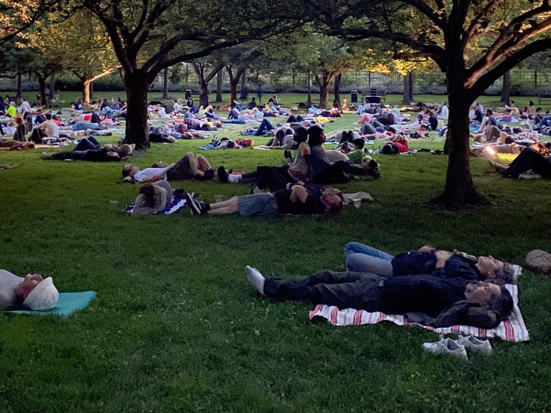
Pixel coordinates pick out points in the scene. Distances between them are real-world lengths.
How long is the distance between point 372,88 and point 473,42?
41541 mm

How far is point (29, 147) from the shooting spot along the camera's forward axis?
20.7 metres

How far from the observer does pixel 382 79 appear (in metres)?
63.4

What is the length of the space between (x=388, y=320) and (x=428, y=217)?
5117 millimetres

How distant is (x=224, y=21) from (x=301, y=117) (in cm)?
1759

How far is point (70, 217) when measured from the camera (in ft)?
35.4

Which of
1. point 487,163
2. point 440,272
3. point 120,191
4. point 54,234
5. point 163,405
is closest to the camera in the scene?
point 163,405

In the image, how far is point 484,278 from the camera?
22.1ft

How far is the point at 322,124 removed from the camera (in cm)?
3034

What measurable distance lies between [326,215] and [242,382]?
20.0 feet

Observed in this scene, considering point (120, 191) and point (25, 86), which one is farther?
point (25, 86)

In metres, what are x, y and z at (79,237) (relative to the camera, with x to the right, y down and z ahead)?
(-2.82, 0.45, 9.43)

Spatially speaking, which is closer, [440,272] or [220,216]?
[440,272]

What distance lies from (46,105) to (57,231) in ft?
126

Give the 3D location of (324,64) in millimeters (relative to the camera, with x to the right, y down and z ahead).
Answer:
(3084, -8933, 41419)

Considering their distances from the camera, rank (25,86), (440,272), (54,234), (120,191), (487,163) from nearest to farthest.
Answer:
1. (440,272)
2. (54,234)
3. (120,191)
4. (487,163)
5. (25,86)

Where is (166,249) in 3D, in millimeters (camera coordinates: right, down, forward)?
(-1464, 580, 8799)

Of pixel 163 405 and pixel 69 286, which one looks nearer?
pixel 163 405

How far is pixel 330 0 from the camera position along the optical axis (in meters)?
11.9

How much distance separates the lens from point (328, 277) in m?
6.68

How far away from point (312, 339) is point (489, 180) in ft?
32.8

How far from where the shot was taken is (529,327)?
5.97 m

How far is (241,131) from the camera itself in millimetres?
27229
